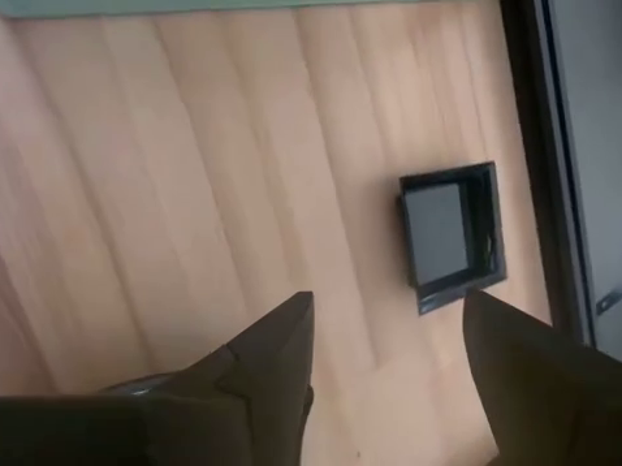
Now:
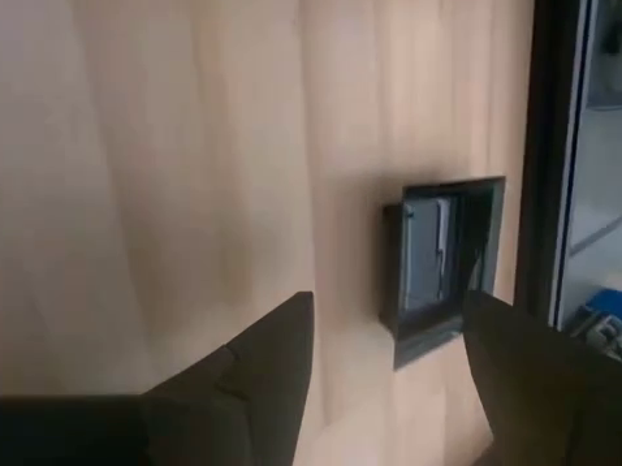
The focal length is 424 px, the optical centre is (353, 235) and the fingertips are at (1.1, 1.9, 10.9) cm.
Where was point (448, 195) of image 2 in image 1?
[445, 180]
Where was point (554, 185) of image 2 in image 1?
[553, 172]
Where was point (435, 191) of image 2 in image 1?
[435, 181]
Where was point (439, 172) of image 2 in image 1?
[439, 164]
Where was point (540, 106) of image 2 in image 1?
[526, 98]
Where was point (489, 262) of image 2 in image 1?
[498, 238]
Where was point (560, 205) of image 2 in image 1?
[562, 190]
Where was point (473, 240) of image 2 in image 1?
[480, 217]
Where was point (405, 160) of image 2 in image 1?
[407, 159]
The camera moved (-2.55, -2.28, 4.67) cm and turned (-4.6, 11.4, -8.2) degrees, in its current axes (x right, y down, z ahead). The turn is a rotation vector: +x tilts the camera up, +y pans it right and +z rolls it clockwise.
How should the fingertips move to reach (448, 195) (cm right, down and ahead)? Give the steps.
Same point in image 1: (445, 180)
Lens distortion: small
Corrected for the turn = (445, 180) rotated by (4.6, -11.4, 8.2) degrees = (369, 154)
Shift in x = 369 - 448 = -79 px
Pixels from centre = 369 - 353 = 16 px
Depth = (focal length · move right - pixels from centre · move ahead) / shift = (424 · (-2.55) - 16 · 4.67) / (-79) = (-1081.2 - 74.72) / (-79) = -1155.92 / (-79) = 14.6 cm
Right of the camera = (x - centre x) · depth / focal length = (448 - 353) · 14.6 / 424 = 3.3 cm
Down from the camera = (y - centre y) · depth / focal length = (195 - 235) · 14.6 / 424 = -1.4 cm
From the fingertips = (right, down, depth) - fingertips = (3.3, -1.4, 14.6) - (1.1, 1.9, 10.9) = (2.2, -3.3, 3.7) cm
Would closing now pinch that exact spot? no
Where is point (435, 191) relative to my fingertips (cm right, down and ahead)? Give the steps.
Same point in image 1: (435, 181)
Lens distortion: small
Corrected for the turn = (435, 181) rotated by (4.6, -11.4, 8.2) degrees = (360, 154)
Shift in x = 360 - 435 = -75 px
Pixels from centre = 360 - 353 = 7 px
Depth = (focal length · move right - pixels from centre · move ahead) / shift = (424 · (-2.55) - 7 · 4.67) / (-75) = (-1081.2 - 32.69) / (-75) = -1113.89 / (-75) = 14.9 cm
Right of the camera = (x - centre x) · depth / focal length = (435 - 353) · 14.9 / 424 = 2.9 cm
Down from the camera = (y - centre y) · depth / focal length = (191 - 235) · 14.9 / 424 = -1.5 cm
From the fingertips = (right, down, depth) - fingertips = (2.9, -1.5, 14.9) - (1.1, 1.9, 10.9) = (1.8, -3.4, 4.0) cm
Would closing now pinch that exact spot? no
